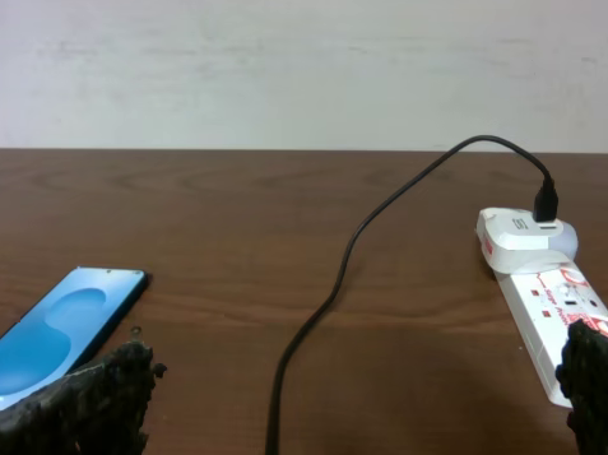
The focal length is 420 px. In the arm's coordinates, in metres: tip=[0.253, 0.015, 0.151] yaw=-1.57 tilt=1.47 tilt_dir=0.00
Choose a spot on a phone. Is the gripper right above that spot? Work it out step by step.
Phone: at (47, 334)
Spot straight below the gripper: below the image
Offset right in the image ≈ -0.219 m
Offset up in the image ≈ 0.154 m
Image right, in the arm's axes = (cos(yaw), sin(yaw)) = (cos(-1.57), sin(-1.57)) = (0.001, -1.000)
Image up, in the arm's axes = (-sin(yaw), cos(yaw)) = (1.000, 0.001)
Move = offset right * image right + offset up * image up = -0.219 * (0.001, -1.000) + 0.154 * (1.000, 0.001) = (0.154, 0.219) m
Goal = tip + move = (0.253, 0.015) + (0.154, 0.219) = (0.407, 0.234) m
Distance to move = sqrt(0.154^2 + 0.219^2) = 0.268 m
Lined up (within 0.02 m)? 0.268 >= 0.02, so no
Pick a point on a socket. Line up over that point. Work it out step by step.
Socket: at (551, 283)
Spot straight below the gripper: below the image
Offset right in the image ≈ 0.158 m
Offset up in the image ≈ 0.187 m
Image right, in the arm's axes = (cos(yaw), sin(yaw)) = (cos(-1.57), sin(-1.57)) = (0.001, -1.000)
Image up, in the arm's axes = (-sin(yaw), cos(yaw)) = (1.000, 0.001)
Move = offset right * image right + offset up * image up = 0.158 * (0.001, -1.000) + 0.187 * (1.000, 0.001) = (0.187, -0.158) m
Goal = tip + move = (0.253, 0.015) + (0.187, -0.158) = (0.440, -0.143) m
Distance to move = sqrt(0.187^2 + (-0.158)^2) = 0.245 m
Lined up already (within 0.02 m)? 0.245 >= 0.02, so no
